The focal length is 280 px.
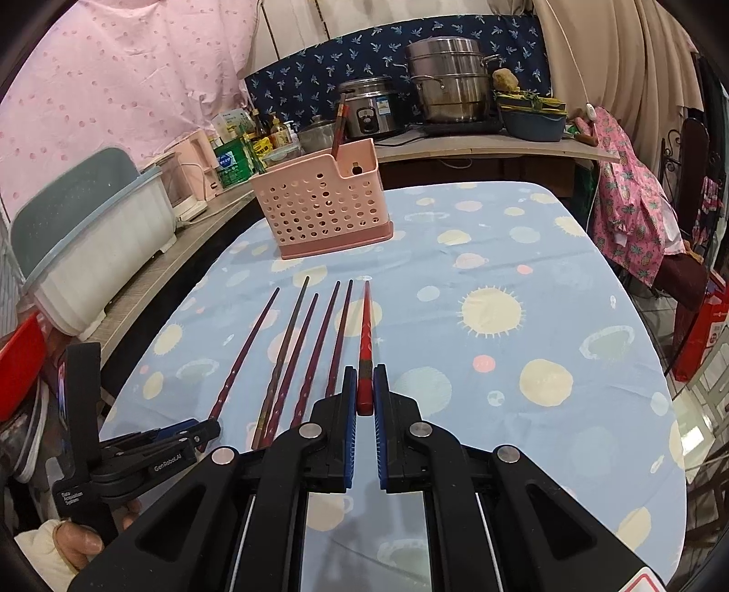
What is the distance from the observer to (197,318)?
1.262 feet

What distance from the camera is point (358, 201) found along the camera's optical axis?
0.374 metres

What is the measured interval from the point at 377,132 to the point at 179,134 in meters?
0.764

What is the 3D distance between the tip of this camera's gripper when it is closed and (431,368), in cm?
11.7

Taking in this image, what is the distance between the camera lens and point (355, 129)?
3.032 ft

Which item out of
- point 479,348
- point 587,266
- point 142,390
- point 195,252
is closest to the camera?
point 479,348

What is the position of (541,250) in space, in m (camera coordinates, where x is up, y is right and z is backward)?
(0.071, 0.223, -0.304)

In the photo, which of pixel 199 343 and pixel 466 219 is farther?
pixel 466 219

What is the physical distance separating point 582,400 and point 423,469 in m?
0.188

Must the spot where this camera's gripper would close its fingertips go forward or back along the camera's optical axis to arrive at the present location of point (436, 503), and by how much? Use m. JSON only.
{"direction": "back", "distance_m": 0.082}

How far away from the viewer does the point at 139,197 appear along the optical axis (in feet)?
1.317

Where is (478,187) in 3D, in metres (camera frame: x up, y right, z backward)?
(0.233, 0.219, -0.489)

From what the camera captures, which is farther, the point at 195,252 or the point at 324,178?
the point at 195,252

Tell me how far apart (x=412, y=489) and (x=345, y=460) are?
0.064 ft

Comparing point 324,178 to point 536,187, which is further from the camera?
point 536,187

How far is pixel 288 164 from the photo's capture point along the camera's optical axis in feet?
1.282

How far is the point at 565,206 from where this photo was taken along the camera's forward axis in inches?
30.04

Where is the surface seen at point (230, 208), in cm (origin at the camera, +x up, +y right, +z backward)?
(23.3, -32.3, -58.9)

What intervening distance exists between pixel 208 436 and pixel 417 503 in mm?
184

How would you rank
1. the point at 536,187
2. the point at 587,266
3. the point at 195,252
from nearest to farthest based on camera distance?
the point at 587,266 → the point at 536,187 → the point at 195,252

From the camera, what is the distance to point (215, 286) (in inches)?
17.55

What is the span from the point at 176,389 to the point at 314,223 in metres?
0.300

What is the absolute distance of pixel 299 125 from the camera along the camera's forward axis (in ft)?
3.978

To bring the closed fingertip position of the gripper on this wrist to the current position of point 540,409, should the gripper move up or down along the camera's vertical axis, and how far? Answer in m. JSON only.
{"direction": "down", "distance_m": 0.042}

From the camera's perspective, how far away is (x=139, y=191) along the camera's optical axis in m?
0.397

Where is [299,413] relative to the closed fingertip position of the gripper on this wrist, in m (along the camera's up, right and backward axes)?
(-0.056, -0.059, -0.098)

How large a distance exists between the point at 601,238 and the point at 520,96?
54.4 centimetres
